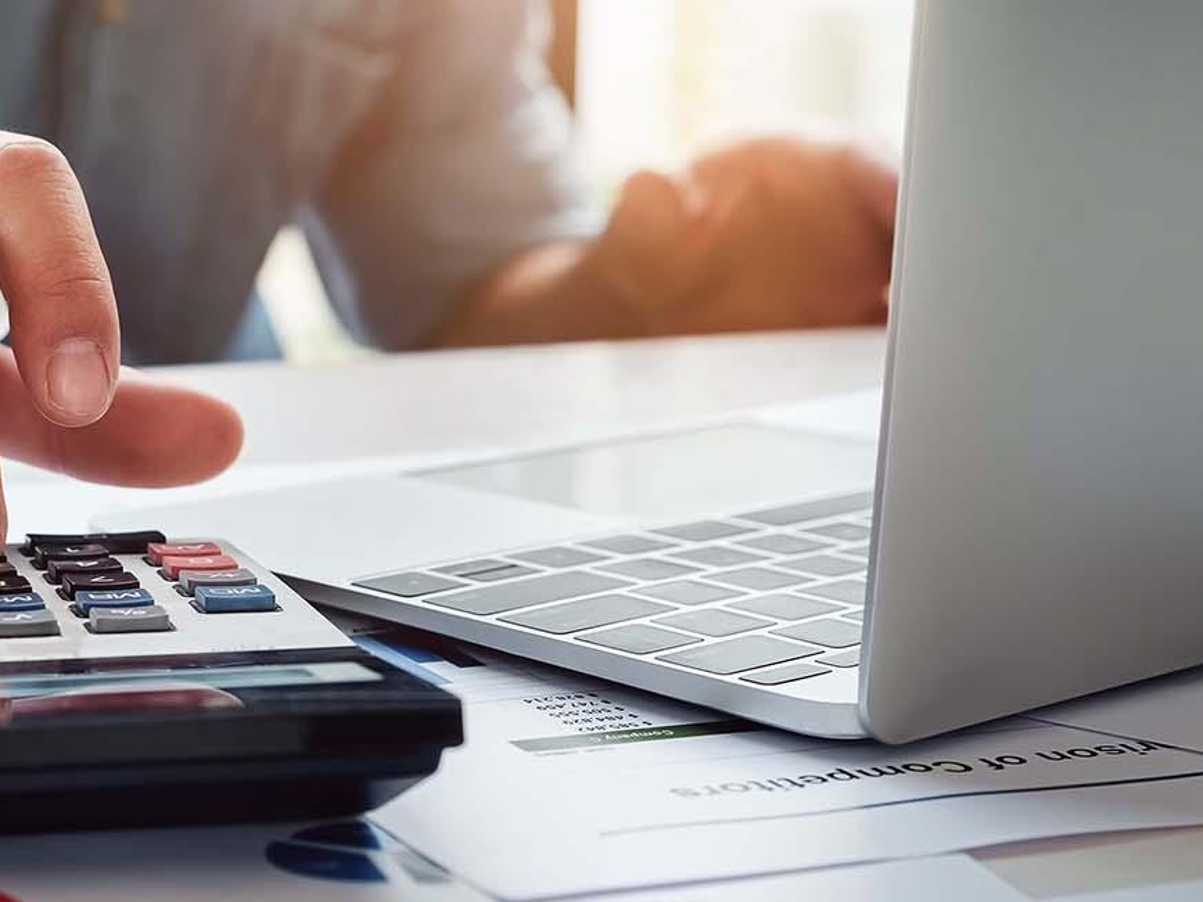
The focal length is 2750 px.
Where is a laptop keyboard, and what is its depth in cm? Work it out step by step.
Location: (681, 590)
Edge pixels: (356, 586), (862, 590)
Apparent span = √((862 − 356)² + (590 − 586)²) = 506 px
True span ≈ 9.6 cm
Depth = focal length × true span / apparent span = 2750 × 9.6 / 506 = 52.2 cm
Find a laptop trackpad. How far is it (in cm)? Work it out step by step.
Location: (678, 473)
Edge pixels: (420, 477), (873, 464)
Apparent span = √((873 − 420)² + (477 − 464)²) = 453 px
True span ≈ 10.6 cm
Depth = focal length × true span / apparent span = 2750 × 10.6 / 453 = 64.3 cm
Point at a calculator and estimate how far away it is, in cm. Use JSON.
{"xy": [43, 692], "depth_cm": 41.6}
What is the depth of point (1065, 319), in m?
0.445
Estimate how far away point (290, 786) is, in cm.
41.4
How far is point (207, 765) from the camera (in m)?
0.406
